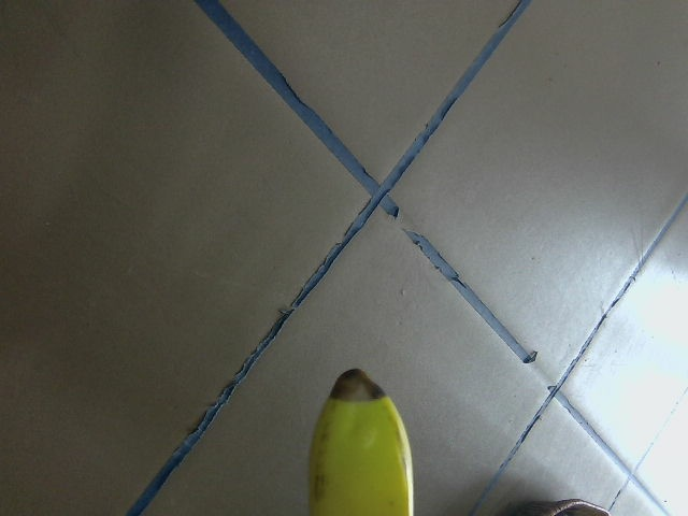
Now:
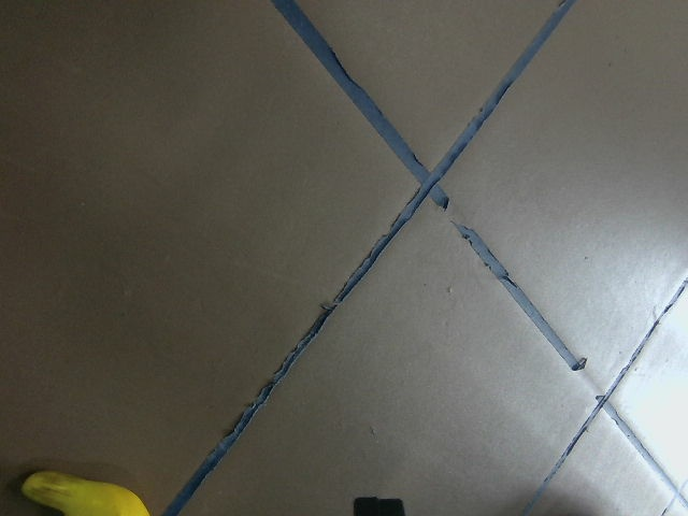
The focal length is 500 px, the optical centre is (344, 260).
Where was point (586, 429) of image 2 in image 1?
[539, 417]
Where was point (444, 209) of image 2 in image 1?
[394, 217]
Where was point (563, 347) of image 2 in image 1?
[514, 342]
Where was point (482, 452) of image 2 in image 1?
[438, 441]
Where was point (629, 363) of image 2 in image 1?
[579, 355]
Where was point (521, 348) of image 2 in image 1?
[474, 344]
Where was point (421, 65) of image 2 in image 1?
[368, 85]
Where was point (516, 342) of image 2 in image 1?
[468, 338]
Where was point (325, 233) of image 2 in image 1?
[280, 244]
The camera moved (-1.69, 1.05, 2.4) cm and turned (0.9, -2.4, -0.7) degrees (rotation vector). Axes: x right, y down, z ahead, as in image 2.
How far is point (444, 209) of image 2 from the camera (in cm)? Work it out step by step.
Same point in image 1: (394, 217)
Lens distortion: small
Without the rotation = (394, 217) rotated by (-0.9, 2.4, 0.7) degrees = (416, 225)
Shift in x = 416 - 444 = -28 px
Pixels from centre = 416 - 344 = 72 px
Depth = (focal length * move right - pixels from centre * move ahead) / shift = (500 * (-1.69) - 72 * 2.4) / (-28) = (-845 - 172.8) / (-28) = -1017.8 / (-28) = 36.4 cm
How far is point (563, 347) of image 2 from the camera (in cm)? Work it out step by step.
Same point in image 1: (514, 342)
Lens distortion: small
Without the rotation = (514, 342) rotated by (-0.9, 2.4, 0.7) degrees = (537, 354)
Shift in x = 537 - 563 = -26 px
Pixels from centre = 537 - 344 = 193 px
Depth = (focal length * move right - pixels from centre * move ahead) / shift = (500 * (-1.69) - 193 * 2.4) / (-26) = (-845 - 463.2) / (-26) = -1308.2 / (-26) = 50.3 cm
